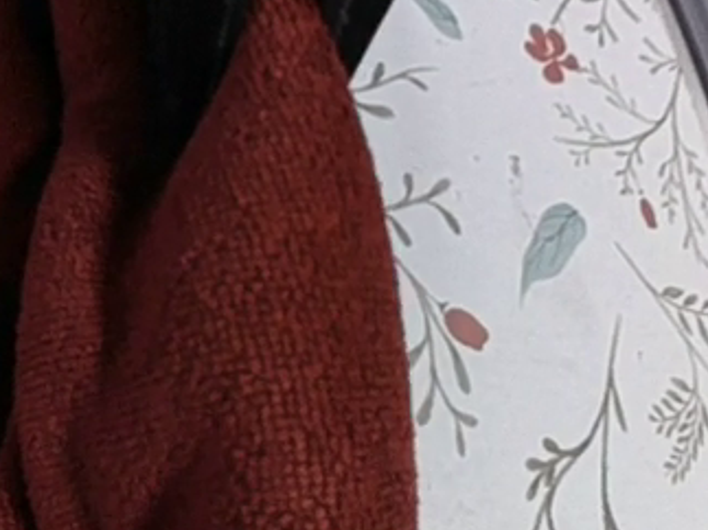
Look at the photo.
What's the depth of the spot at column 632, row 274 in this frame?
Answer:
approx. 6.9 inches
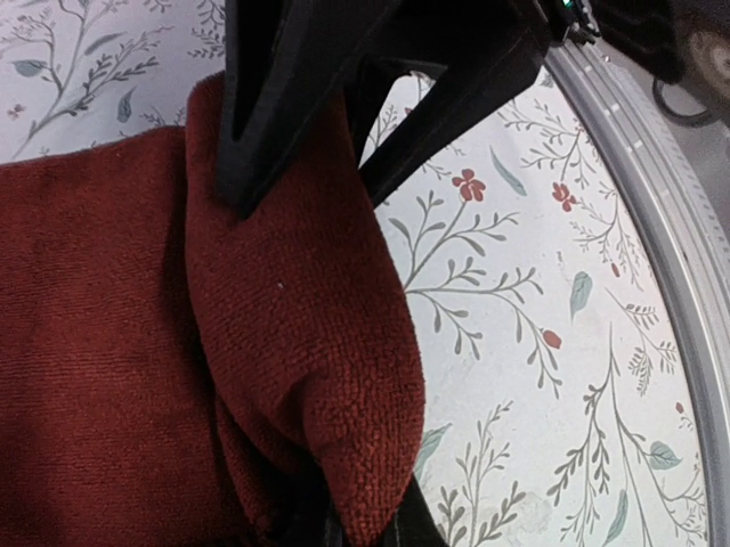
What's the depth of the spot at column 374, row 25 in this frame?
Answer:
approx. 2.5 inches
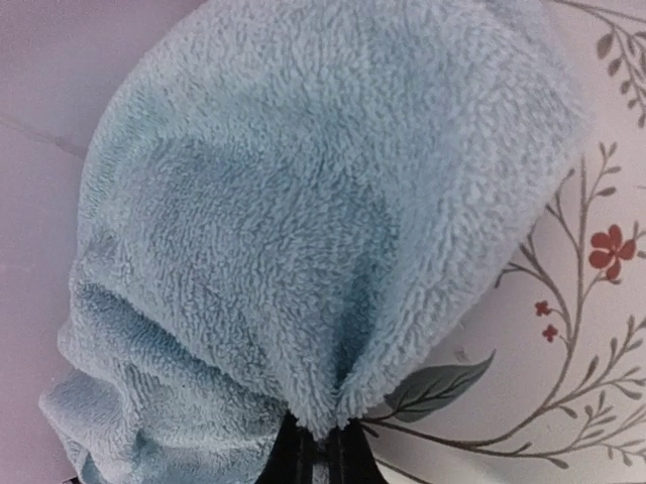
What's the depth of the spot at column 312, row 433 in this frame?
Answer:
approx. 2.9 inches
